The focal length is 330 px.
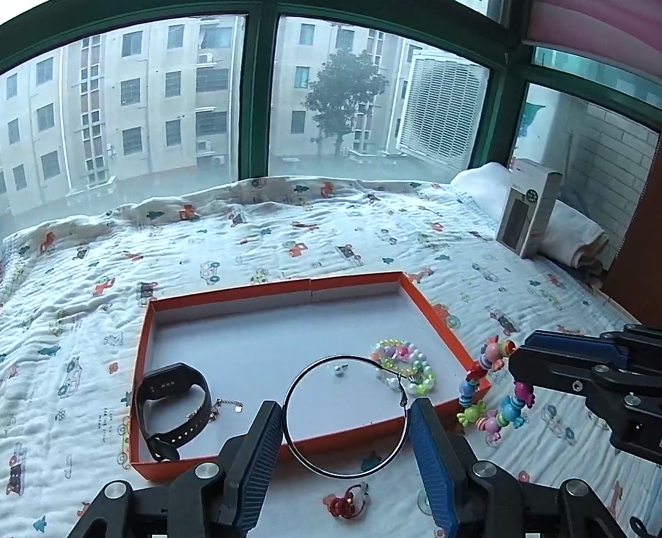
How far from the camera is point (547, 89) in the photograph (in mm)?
784

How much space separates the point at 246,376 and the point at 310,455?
100 millimetres

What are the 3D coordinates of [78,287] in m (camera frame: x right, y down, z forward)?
(-0.364, 0.008, 0.367)

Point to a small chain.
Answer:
[236,403]

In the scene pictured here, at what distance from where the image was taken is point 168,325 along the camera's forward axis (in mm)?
330

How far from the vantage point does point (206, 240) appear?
0.492 m

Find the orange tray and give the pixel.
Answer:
(164, 303)

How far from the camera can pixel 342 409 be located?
260 millimetres

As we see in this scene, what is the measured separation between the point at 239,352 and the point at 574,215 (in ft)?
2.459

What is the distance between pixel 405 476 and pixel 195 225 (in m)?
0.496

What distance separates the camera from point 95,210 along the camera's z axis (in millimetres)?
503

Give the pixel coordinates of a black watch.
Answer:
(171, 409)

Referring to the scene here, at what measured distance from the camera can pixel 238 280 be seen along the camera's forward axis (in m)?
0.414

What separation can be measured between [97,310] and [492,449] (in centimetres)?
47.0

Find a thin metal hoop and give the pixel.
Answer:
(345,416)

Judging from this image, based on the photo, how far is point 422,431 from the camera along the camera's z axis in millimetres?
98

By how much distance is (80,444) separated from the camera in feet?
0.630

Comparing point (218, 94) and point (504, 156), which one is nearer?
point (218, 94)

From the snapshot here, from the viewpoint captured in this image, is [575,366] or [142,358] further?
[142,358]

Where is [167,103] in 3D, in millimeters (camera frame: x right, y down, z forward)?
(-292, -309, 480)

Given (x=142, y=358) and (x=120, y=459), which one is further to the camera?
(x=142, y=358)
